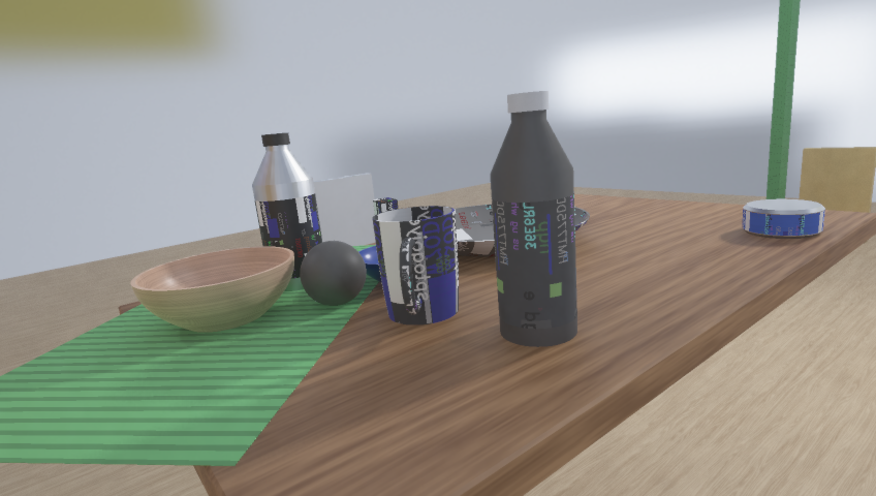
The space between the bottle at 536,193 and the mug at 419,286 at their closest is 4.8cm.
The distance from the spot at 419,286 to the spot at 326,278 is 10.2cm.
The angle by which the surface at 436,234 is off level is 90°.
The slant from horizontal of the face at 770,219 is 89°.
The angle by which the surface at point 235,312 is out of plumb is 39°.
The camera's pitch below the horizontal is 14°.
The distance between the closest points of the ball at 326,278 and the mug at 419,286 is 3.0cm.
